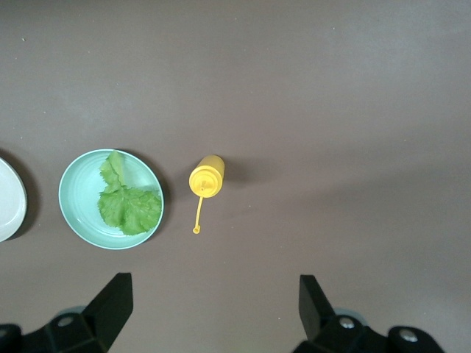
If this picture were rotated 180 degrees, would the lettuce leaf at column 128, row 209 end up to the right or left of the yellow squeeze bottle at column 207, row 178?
right
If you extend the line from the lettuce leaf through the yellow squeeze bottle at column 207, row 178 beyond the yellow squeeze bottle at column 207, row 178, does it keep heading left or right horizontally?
right
